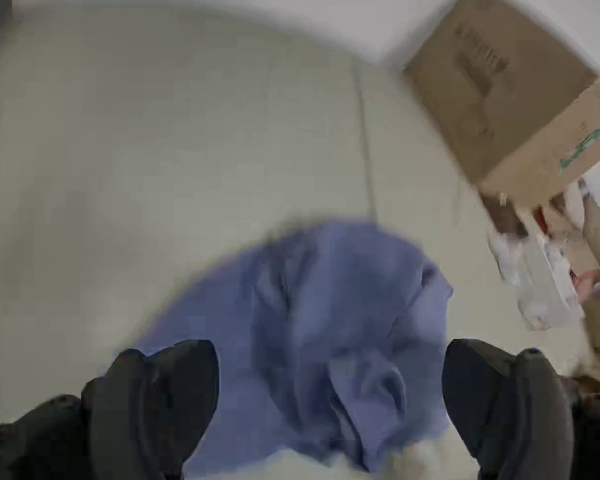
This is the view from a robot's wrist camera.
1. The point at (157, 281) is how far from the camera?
0.279 metres
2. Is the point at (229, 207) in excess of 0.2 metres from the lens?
yes
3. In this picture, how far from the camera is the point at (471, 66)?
0.647 metres
